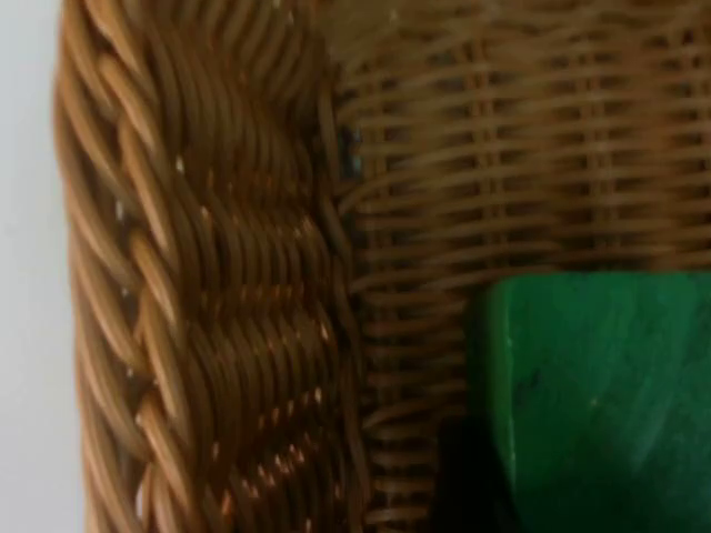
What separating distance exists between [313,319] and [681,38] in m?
0.099

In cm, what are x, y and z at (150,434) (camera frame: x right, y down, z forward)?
(-2.7, 2.0, 9.0)

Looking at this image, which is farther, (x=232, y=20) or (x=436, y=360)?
(x=436, y=360)

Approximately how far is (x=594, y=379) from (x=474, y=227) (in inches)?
2.44

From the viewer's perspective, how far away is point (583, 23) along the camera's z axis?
0.480ft

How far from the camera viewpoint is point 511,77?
148 mm

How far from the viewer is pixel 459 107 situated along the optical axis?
0.148 m

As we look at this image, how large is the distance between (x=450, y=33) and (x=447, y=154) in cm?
2.6

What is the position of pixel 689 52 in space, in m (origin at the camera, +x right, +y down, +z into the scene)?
(0.070, -0.048, 0.147)

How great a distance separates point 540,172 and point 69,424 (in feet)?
0.388

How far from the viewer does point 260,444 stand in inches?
4.33

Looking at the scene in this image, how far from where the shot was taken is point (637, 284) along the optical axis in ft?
0.294

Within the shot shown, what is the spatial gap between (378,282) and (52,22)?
102 mm

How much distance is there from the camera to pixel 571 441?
0.088 m

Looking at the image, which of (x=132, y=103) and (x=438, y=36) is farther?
(x=438, y=36)

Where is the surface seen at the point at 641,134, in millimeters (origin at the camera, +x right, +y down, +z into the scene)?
(60, -31, 146)

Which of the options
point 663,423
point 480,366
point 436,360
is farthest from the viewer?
point 436,360

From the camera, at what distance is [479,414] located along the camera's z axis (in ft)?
0.372

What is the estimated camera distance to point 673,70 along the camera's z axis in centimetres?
14.7

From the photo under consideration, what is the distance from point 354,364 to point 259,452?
0.037 m

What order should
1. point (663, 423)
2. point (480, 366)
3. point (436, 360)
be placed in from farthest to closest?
point (436, 360) → point (480, 366) → point (663, 423)

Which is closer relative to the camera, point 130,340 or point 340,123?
point 130,340

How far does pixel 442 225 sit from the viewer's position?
14.6cm
